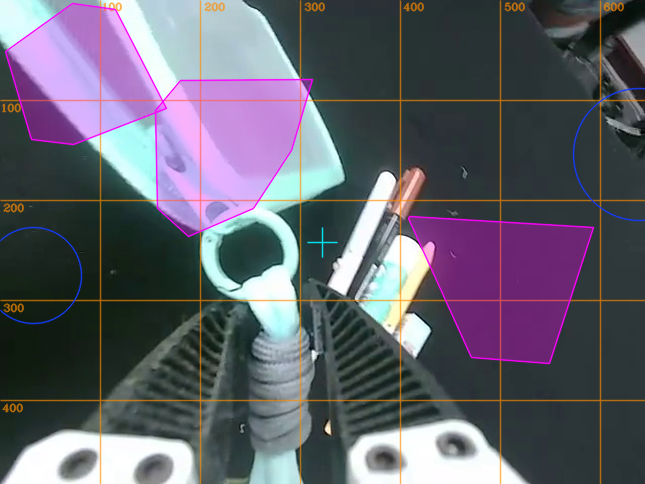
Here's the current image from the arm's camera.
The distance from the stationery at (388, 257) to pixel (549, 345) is 6 inches.
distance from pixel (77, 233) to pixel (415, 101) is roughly 10 inches
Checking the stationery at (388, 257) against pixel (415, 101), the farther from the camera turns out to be pixel (415, 101).
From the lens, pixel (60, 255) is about 10 inches away.
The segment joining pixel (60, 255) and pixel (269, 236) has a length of 5 inches.
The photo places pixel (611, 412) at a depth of 14 inches.
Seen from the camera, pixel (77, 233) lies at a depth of 10 inches.
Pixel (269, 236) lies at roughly 12 inches from the camera.
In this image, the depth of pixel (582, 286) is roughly 15 inches.
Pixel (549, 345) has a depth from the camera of 14 inches.
